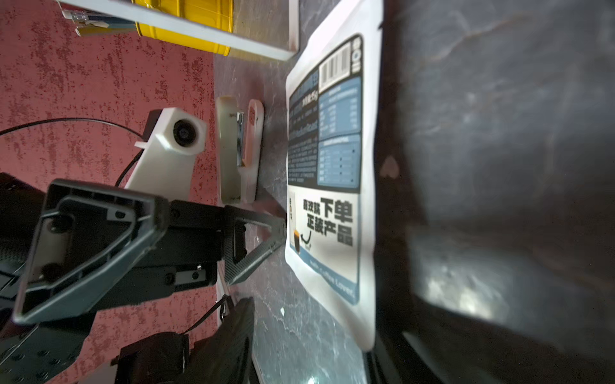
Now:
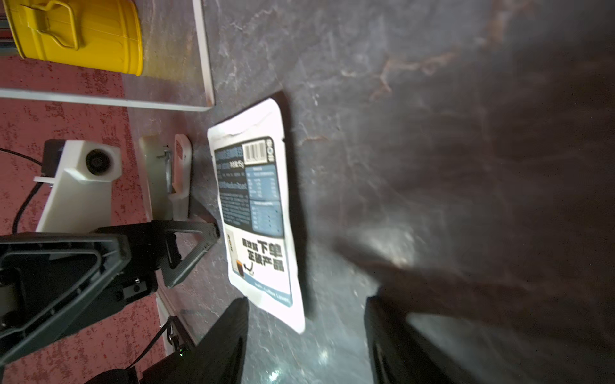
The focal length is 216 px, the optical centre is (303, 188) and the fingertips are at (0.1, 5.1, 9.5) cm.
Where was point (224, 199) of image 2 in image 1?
[291, 154]
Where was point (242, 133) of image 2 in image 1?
[323, 50]
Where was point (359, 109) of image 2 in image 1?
out of view
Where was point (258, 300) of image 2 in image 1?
[311, 286]
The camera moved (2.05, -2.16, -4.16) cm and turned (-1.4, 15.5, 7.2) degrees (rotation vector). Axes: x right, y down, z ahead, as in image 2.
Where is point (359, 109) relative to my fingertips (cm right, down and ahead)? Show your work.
Match in image 1: out of view, so can't triangulate
Depth by eye ≈ 8.7 cm
Right of the camera ≈ 2.2 cm
Down from the camera ≈ -3.0 cm
From the fingertips = (right, down, depth) - fingertips = (2.2, -3.0, 8.7) - (0.1, 5.1, 9.5) = (2.1, -8.1, -0.8) cm
Would closing now pinch that exact spot? no
